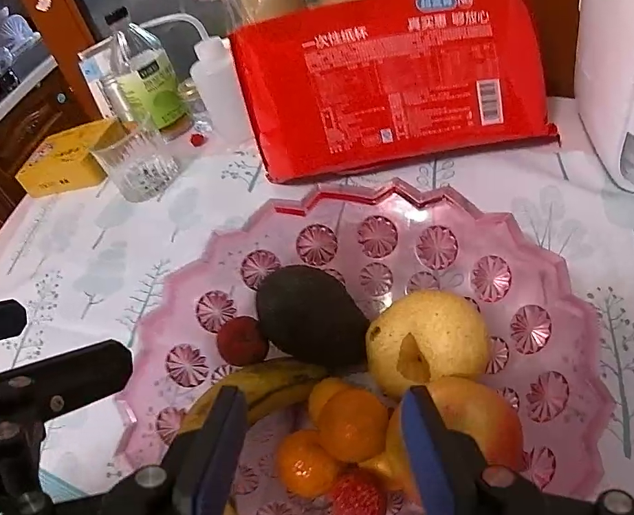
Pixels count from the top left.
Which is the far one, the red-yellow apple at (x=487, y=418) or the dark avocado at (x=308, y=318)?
The dark avocado.

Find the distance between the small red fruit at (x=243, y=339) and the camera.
25.7 cm.

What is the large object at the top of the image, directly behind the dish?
A red plastic package

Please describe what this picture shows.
A robotic gripper is positioned over a pink scalloped dish of assorted fruit on a patterned tablecloth, with household items behind it.

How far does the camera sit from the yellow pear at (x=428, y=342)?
21.2 cm.

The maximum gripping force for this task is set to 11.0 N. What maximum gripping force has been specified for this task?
The maximum gripping force is 11.0 N.

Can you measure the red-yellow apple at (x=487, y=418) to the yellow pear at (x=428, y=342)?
5.7 cm.

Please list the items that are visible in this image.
Fruit, pink bowl, red package, bottles, glass, yellow box, gripper

